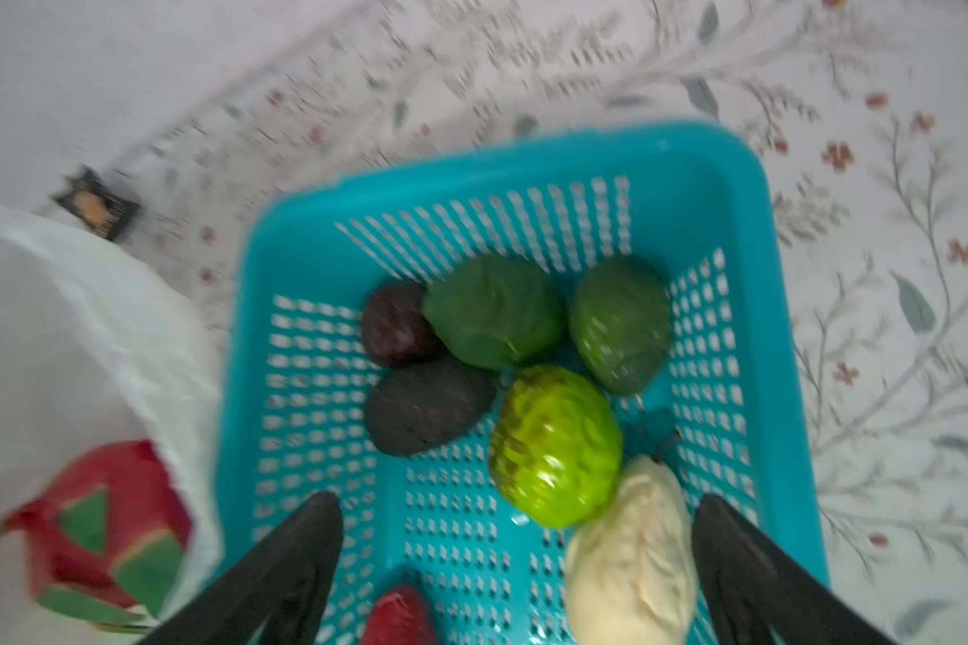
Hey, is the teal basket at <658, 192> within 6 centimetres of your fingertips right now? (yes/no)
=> no
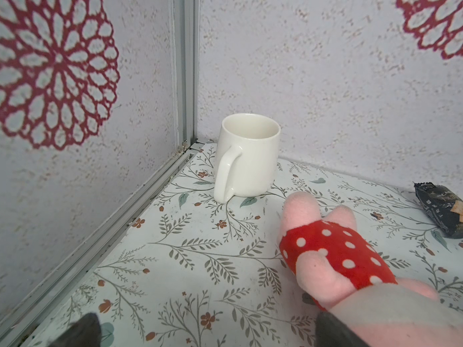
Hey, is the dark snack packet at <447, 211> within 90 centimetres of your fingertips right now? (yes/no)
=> yes
